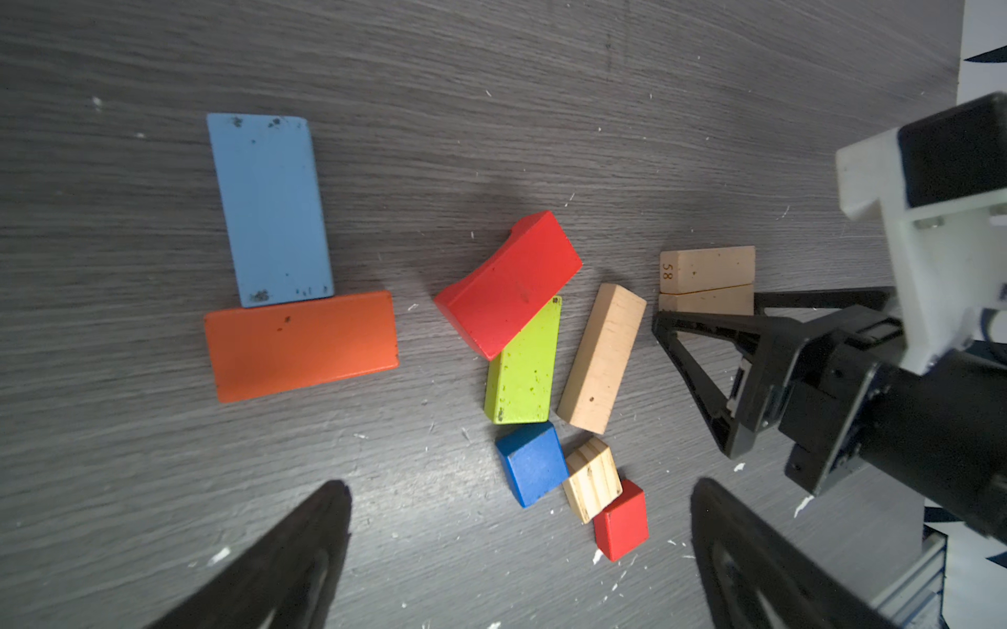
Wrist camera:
Input: Okay, the red cube @ (620, 520) versus the blue cube @ (531, 463): which one's closer to the camera? Answer in a sentence.
Output: Between the red cube @ (620, 520) and the blue cube @ (531, 463), the one more in the foreground is the blue cube.
Input: When you look at this photo, can you tell me which of the two, the tan plank @ (602, 357) or the light blue plank @ (269, 210), is positioned farther away from the camera that took it? Answer in a sentence.
Output: Measured from the camera, the farther of the tan plank @ (602, 357) and the light blue plank @ (269, 210) is the tan plank.
Input: Need depth of the orange plank @ (302, 346) from the camera. Tell me briefly.
Output: The depth of the orange plank @ (302, 346) is 12.9 centimeters.
Input: Where along the depth axis is the lime green plank @ (523, 381), counting from the camera? Answer in a sentence.
Output: The lime green plank @ (523, 381) is at a depth of 17.0 centimeters.
Input: I need to know which of the striped tan cube @ (591, 478) and the red block @ (509, 283) is farther from the camera. Answer in a sentence.
Output: Between the striped tan cube @ (591, 478) and the red block @ (509, 283), the object deeper in the scene is the striped tan cube.
